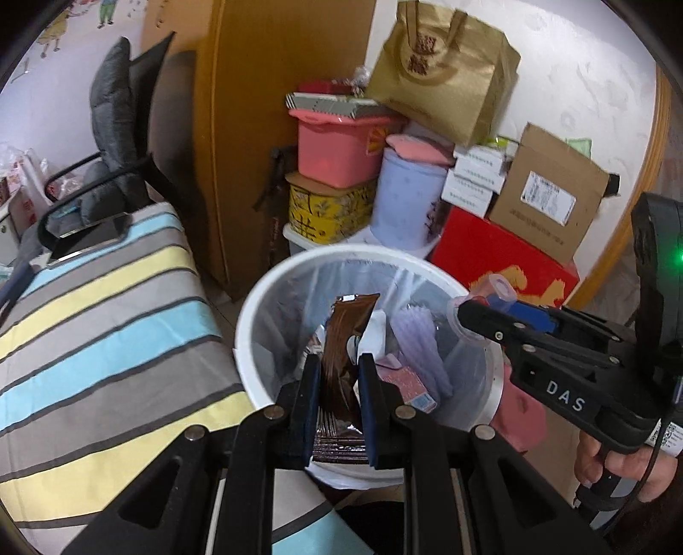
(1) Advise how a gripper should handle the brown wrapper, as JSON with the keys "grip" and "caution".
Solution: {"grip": "pinch it lightly between the two jaws", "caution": "keep it held until it is over the opening, as it is thin and may slip"}
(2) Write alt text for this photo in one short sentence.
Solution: A black gripper holds a shiny brown wrapper above a lined bin beside a striped bed or table covering.
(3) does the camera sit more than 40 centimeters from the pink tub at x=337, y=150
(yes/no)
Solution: yes
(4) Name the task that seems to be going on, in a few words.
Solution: Throwing a wrapper in the trash
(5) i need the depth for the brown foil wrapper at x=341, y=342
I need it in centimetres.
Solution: 12.2 centimeters
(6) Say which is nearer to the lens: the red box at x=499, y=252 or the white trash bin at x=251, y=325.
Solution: the white trash bin
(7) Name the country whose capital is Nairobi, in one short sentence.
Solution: Nairobi is the capital of Kenya.
